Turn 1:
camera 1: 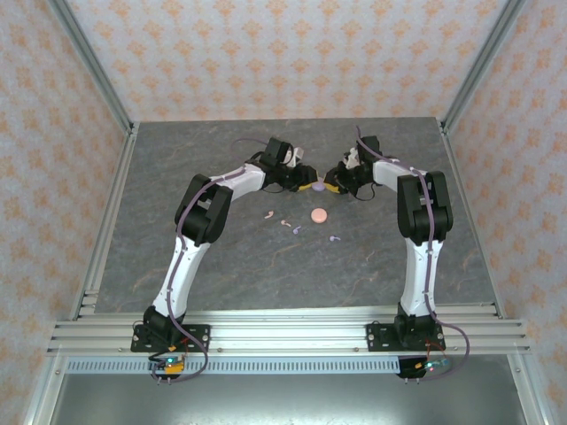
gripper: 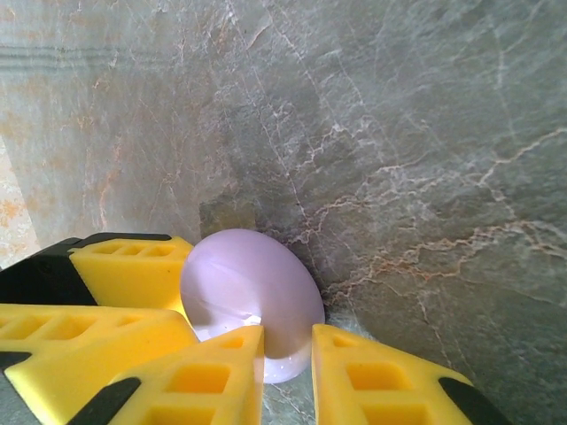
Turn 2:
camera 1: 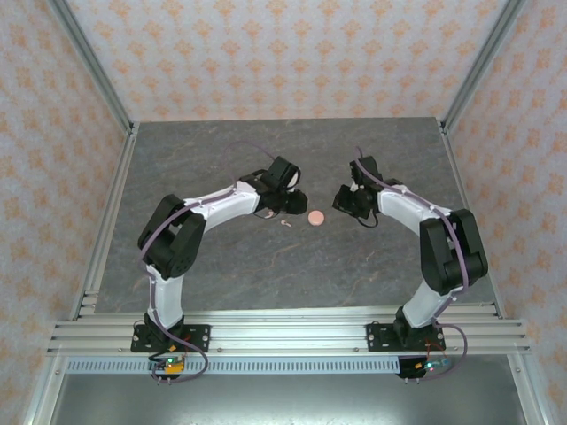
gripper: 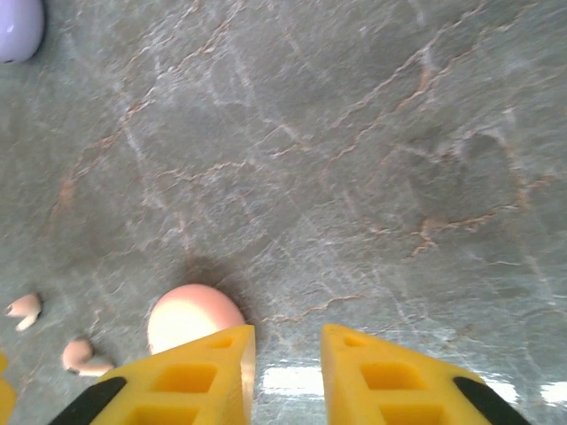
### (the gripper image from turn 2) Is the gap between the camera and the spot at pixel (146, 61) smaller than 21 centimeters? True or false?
True

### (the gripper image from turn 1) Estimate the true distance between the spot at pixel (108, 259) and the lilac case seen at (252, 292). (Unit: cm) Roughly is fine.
Taking depth into account, the spot at pixel (108, 259) and the lilac case seen at (252, 292) are 7 centimeters apart.

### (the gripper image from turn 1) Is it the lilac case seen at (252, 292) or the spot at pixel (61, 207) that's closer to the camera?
Of the lilac case seen at (252, 292) and the spot at pixel (61, 207), nearest the camera position is the lilac case seen at (252, 292).

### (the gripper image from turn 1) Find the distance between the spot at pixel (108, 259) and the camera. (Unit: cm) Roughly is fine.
Measured from the camera, the spot at pixel (108, 259) is 13 centimeters away.

